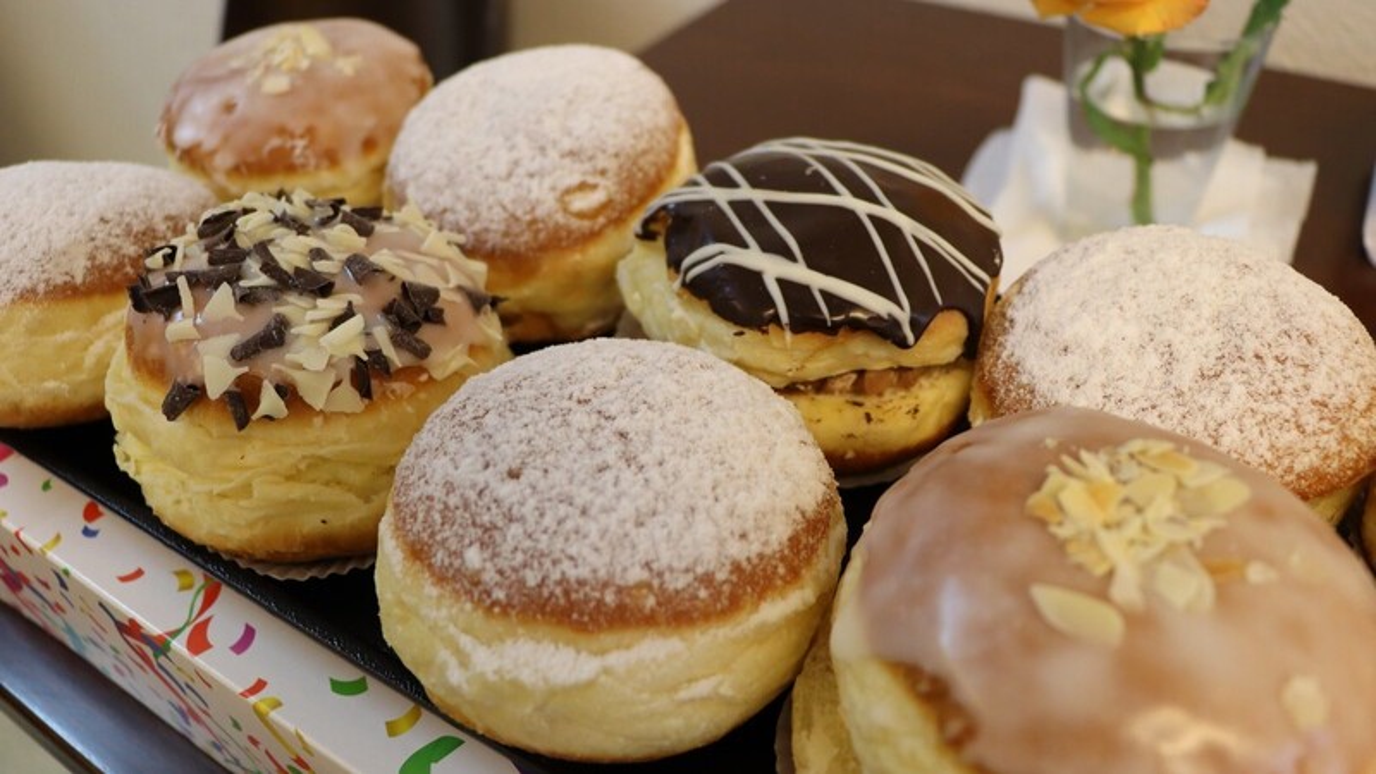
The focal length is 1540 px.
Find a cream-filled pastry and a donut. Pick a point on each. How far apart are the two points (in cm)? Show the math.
Cream-filled pastry: pixel (828, 289), depth ≈ 34.7 cm
Donut: pixel (609, 549), depth ≈ 29.6 cm
Difference across the image ≈ 7.1 cm
Depth difference = 34.7 - 29.6 = 5.1 cm
Straight-line distance = √(difference across the image² + depth difference²) = √(7.1² + 5.1²) = 8.7 cm
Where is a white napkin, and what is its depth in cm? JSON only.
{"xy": [1041, 186], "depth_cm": 52.7}
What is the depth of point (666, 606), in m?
0.293
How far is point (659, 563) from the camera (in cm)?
29.6
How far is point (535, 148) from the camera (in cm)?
41.1
